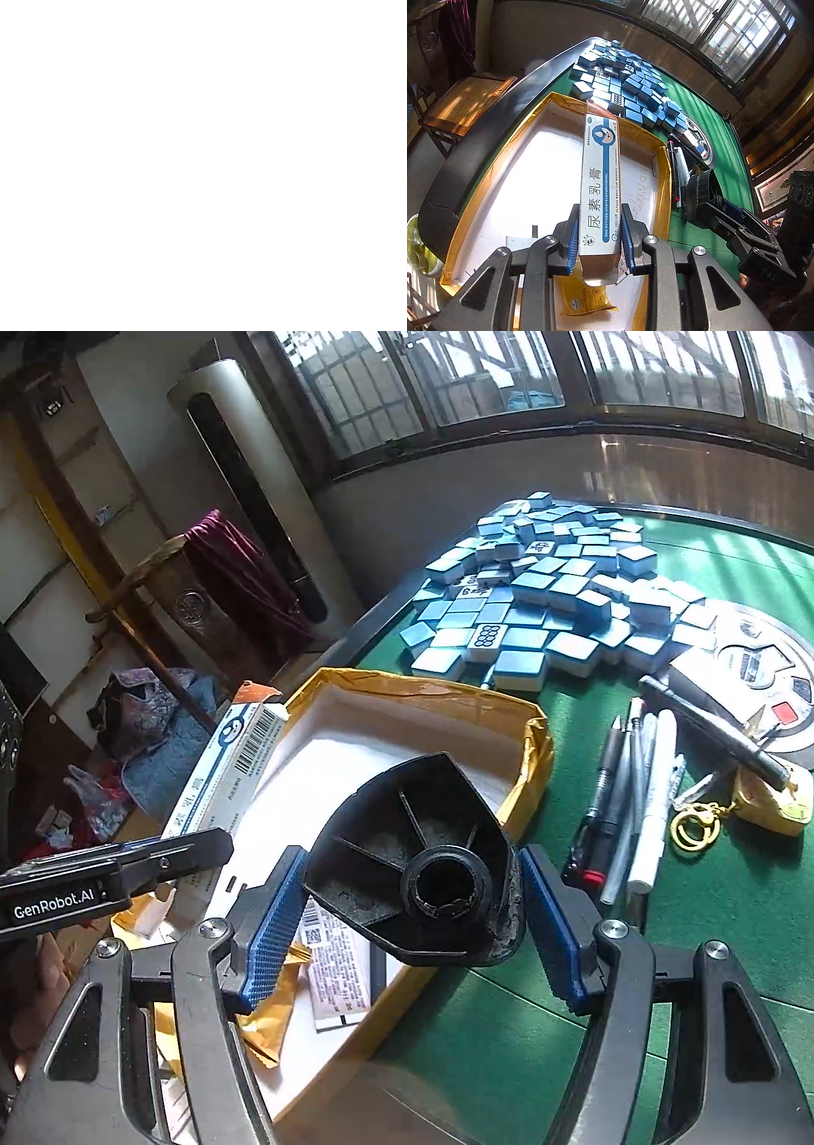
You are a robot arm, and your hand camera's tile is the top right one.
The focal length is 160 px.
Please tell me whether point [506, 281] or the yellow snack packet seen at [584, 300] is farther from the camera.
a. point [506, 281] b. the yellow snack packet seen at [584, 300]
b. the yellow snack packet seen at [584, 300]
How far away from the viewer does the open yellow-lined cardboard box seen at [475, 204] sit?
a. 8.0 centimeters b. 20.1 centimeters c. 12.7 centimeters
c. 12.7 centimeters
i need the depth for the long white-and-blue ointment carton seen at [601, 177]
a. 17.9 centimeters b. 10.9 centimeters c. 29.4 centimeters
b. 10.9 centimeters
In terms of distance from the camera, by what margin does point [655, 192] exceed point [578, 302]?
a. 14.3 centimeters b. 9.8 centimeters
a. 14.3 centimeters
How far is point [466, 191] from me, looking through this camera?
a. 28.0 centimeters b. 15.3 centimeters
b. 15.3 centimeters
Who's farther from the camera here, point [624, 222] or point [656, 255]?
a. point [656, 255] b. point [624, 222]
b. point [624, 222]
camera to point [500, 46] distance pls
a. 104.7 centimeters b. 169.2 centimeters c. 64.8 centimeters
a. 104.7 centimeters
